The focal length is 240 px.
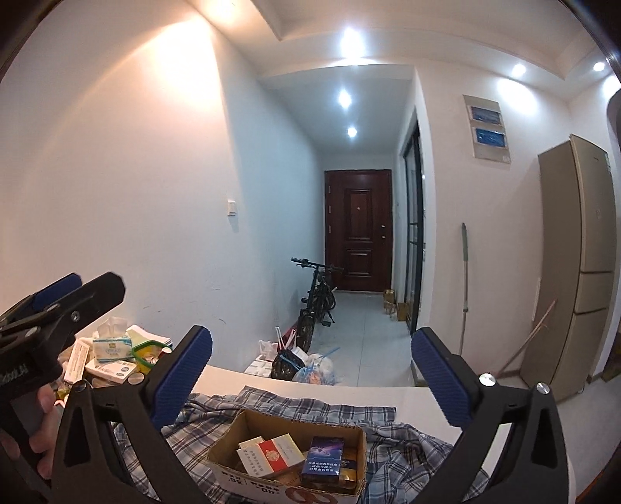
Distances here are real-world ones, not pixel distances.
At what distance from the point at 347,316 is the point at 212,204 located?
94.00 inches

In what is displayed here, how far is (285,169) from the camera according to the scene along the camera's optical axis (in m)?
2.30

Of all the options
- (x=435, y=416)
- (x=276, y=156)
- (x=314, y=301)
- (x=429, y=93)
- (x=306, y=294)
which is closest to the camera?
(x=435, y=416)

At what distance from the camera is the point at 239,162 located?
1.45 m

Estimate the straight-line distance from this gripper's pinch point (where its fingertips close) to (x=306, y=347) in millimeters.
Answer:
1974

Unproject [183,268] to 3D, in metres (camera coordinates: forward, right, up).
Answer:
(1.021, -0.597, -0.043)

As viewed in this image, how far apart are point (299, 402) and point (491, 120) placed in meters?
1.97

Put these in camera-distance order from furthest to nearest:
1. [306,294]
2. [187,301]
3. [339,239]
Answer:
[339,239] > [306,294] > [187,301]

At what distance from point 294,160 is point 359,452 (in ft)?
8.86

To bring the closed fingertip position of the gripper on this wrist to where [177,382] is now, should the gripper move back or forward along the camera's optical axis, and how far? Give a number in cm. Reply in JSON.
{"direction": "back", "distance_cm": 5.6}

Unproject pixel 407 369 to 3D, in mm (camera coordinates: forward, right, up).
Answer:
(1745, 827, -936)

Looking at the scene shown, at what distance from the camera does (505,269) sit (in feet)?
4.00

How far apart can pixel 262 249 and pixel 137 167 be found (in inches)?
48.36

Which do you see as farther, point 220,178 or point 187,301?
point 220,178

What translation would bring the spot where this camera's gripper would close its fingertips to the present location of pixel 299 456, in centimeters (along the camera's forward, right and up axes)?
(12.8, -1.6, -24.8)

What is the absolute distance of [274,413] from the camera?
0.44 metres

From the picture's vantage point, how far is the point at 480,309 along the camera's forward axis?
1.29 meters

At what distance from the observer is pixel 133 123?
62.5 centimetres

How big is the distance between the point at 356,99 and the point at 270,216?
1473 mm

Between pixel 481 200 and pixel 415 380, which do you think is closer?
pixel 481 200

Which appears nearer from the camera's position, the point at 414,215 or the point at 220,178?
the point at 220,178

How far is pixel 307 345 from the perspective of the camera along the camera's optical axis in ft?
6.41

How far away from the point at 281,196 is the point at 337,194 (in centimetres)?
211.2

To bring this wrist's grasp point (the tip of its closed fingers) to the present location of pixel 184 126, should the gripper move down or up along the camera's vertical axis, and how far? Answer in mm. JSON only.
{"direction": "up", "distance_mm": 679}

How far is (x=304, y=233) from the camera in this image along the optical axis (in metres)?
3.00

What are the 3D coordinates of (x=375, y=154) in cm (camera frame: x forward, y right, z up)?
(385.2, 116.6, 185.2)

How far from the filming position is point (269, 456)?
25.0cm
